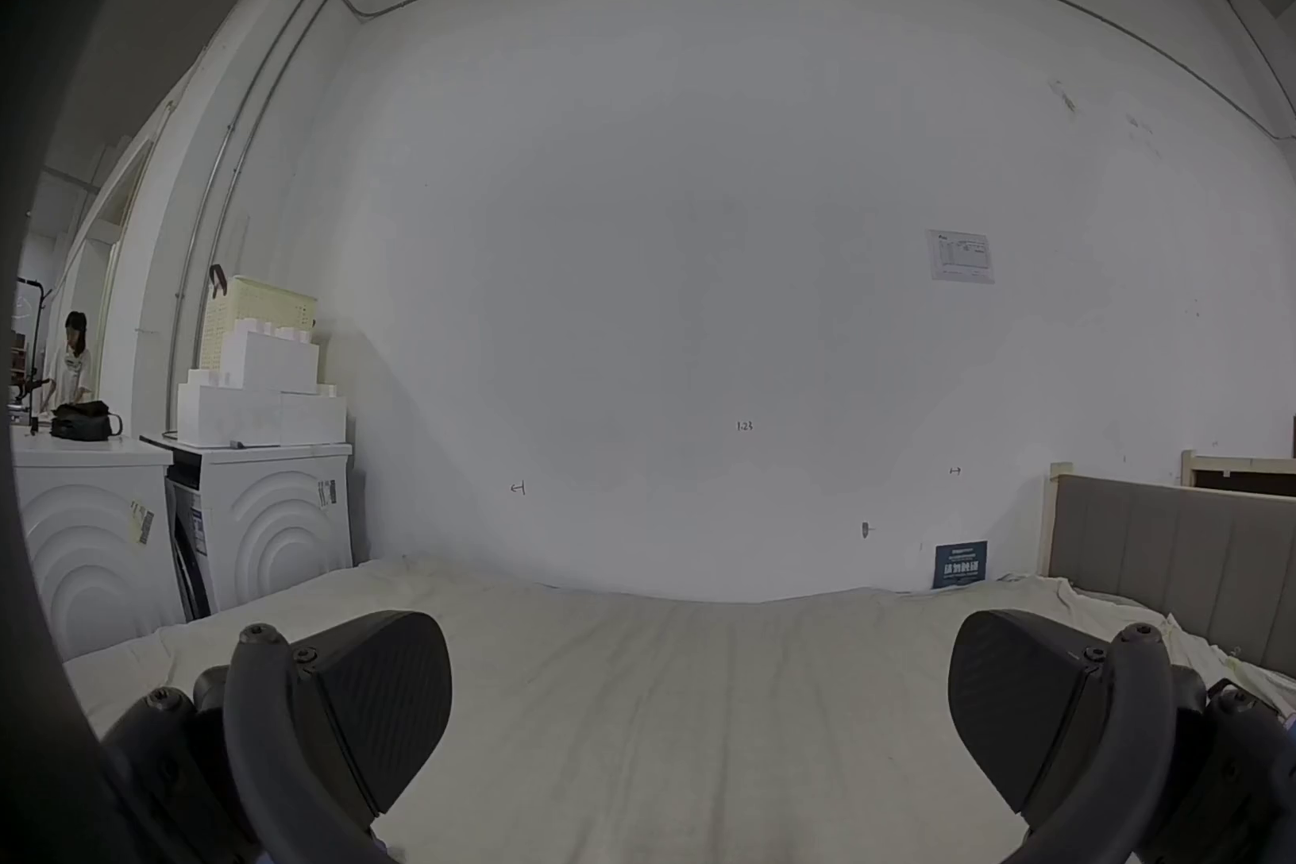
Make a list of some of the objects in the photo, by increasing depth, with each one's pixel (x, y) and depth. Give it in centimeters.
- white foam block: [305, 418]; 101.2 cm
- dark blue sign: [963, 564]; 111.4 cm

